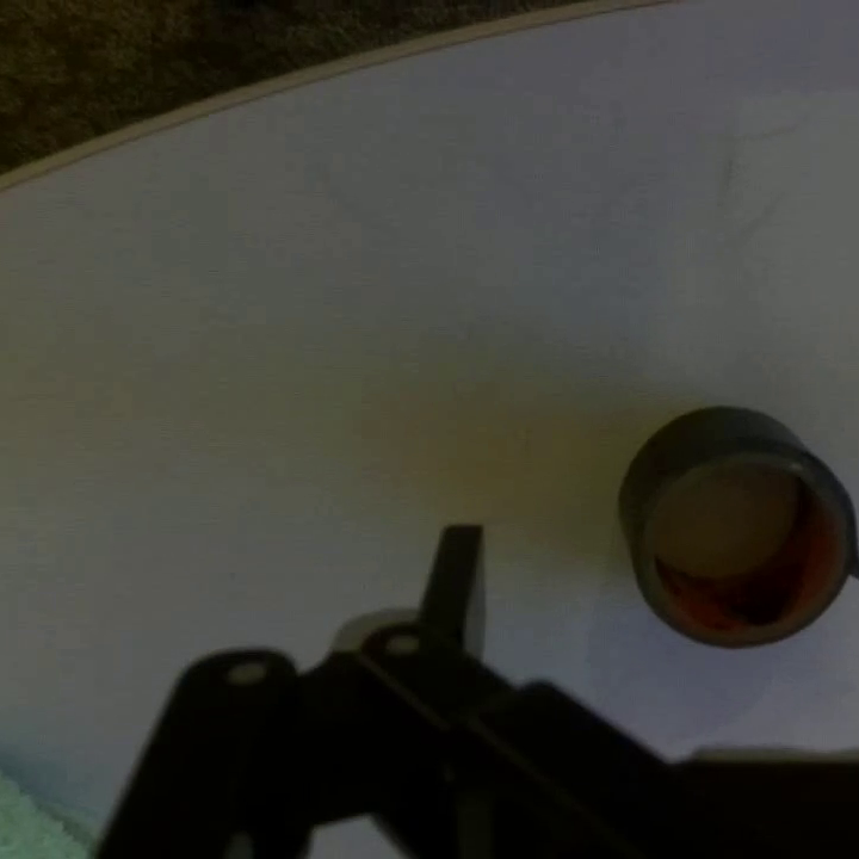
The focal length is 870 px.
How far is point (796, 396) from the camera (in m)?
0.201
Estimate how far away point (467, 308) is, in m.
0.192
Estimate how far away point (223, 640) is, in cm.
21.2
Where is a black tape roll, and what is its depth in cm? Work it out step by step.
Pixel: (740, 588)
Edges: (709, 409), (770, 640)
Apparent size = sqrt((770 - 709)^2 + (640 - 409)^2) = 239 px
Physical size: about 5.2 cm
Distance from the camera = focal length * physical size / apparent size = 870 * 5.2 / 239 = 18.9 cm
